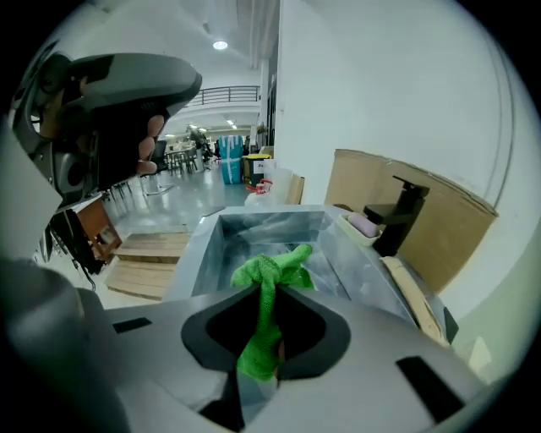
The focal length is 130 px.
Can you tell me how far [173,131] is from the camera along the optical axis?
13.969 feet

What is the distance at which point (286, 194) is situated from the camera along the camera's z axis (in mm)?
1207

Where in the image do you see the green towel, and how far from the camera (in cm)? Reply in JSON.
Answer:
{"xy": [267, 291], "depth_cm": 9.7}

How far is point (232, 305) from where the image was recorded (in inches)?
2.63

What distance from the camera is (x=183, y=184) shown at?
2462 mm

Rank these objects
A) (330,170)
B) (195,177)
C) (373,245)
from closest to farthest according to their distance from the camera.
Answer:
(373,245)
(330,170)
(195,177)

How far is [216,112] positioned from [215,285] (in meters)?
6.636

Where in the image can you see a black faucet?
(399,213)

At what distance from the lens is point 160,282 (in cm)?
78.7

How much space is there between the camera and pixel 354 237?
0.284 meters

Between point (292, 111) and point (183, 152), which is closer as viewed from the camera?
point (292, 111)

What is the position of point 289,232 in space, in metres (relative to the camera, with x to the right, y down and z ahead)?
(0.063, 0.044, 0.431)

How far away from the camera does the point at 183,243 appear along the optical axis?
1053 millimetres

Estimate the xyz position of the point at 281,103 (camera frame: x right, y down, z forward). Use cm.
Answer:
(14.9, -160.2, 140.0)

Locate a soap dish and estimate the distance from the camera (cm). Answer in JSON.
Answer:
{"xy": [363, 225], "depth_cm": 28.9}

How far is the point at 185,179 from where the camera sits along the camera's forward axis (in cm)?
279.0

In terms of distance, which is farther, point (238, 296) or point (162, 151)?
point (162, 151)

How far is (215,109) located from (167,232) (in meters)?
5.916

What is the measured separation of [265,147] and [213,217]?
2546 millimetres

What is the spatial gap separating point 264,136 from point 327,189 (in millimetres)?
4675
